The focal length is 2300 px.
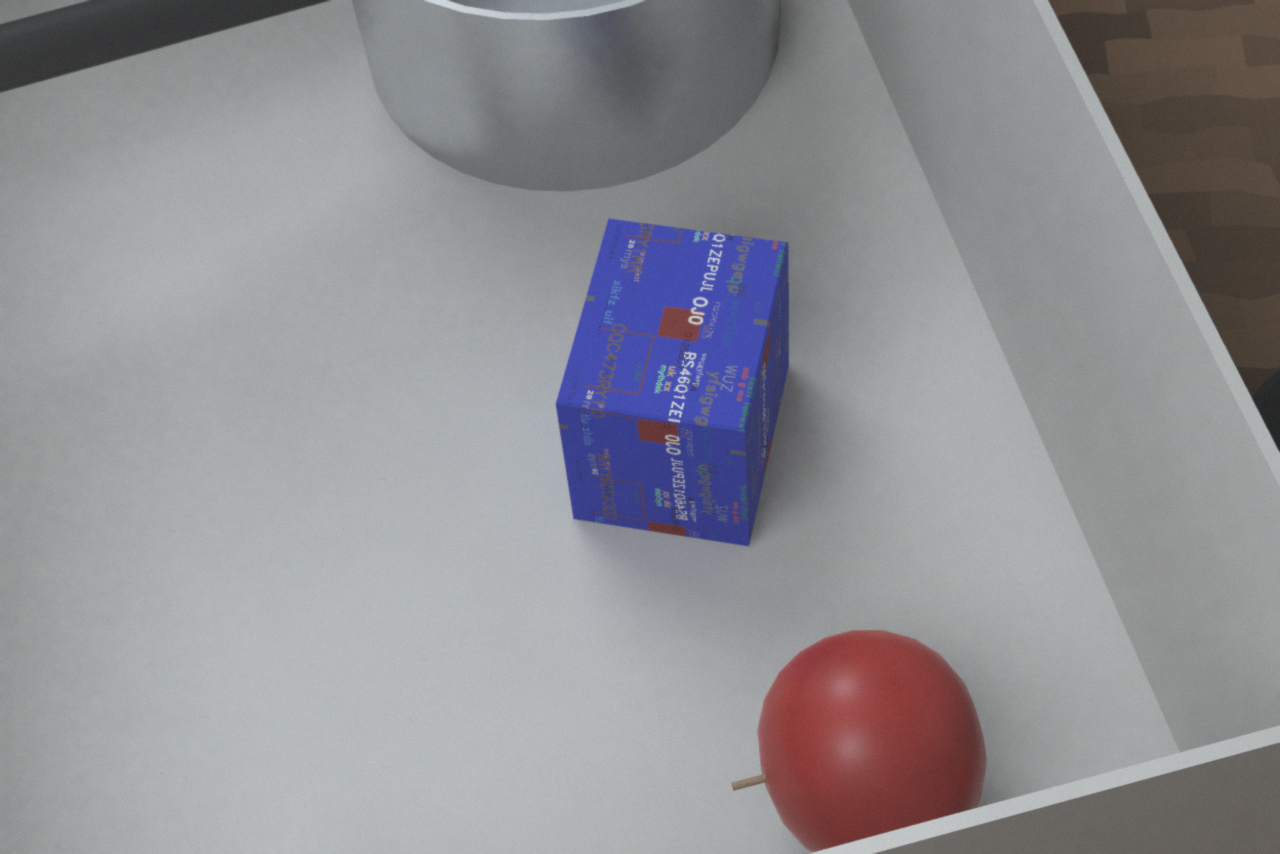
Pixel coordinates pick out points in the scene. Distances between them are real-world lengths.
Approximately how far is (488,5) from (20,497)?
0.902 feet

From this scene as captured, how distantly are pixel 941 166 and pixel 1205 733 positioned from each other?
0.798 ft

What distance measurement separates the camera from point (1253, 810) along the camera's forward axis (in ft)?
1.90

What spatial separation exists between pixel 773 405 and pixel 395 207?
178mm

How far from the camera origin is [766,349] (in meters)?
0.74

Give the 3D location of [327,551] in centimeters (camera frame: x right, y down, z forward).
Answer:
(-10.7, 4.3, 78.8)

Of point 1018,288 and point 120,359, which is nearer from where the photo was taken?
point 1018,288

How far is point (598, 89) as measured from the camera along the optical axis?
0.82 metres

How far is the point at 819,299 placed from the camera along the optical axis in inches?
32.93

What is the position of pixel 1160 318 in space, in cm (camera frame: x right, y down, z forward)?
(14.6, -3.0, 64.4)

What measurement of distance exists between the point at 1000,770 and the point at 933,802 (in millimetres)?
70

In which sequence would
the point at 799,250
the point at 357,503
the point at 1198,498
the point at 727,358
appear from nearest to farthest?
the point at 1198,498 < the point at 727,358 < the point at 357,503 < the point at 799,250

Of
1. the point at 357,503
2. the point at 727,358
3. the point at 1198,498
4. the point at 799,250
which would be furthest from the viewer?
the point at 799,250

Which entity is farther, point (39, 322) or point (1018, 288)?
point (39, 322)

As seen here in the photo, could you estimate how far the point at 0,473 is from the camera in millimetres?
814

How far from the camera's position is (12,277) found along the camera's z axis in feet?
2.83

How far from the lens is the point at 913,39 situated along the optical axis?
2.733 feet

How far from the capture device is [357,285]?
0.85 meters

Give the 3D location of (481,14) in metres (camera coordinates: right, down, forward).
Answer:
(-0.055, -0.143, 0.795)

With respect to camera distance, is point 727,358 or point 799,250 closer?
point 727,358

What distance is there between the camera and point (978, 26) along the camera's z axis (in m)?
0.75

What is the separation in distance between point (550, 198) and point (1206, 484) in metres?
0.32

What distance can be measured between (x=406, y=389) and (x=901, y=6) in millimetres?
228
